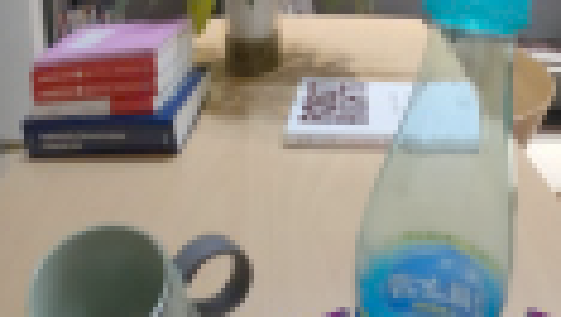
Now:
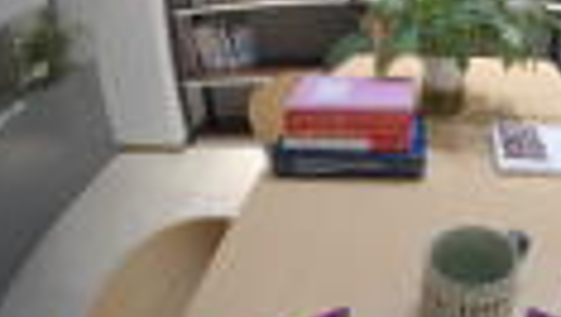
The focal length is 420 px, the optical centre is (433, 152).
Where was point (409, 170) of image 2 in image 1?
[159, 141]
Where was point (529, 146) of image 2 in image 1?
[343, 106]
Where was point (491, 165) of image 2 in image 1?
[280, 133]
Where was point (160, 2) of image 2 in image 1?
out of view
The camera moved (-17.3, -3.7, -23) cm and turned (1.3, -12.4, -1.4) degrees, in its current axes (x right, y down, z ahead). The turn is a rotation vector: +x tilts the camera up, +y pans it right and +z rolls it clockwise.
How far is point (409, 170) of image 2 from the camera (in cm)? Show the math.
In image 1: (159, 141)
Lens distortion: too large to triangulate
Depth ≈ 67.2 cm
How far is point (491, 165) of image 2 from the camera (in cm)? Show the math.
In image 1: (280, 133)
Lens distortion: too large to triangulate
Depth ≈ 73.0 cm
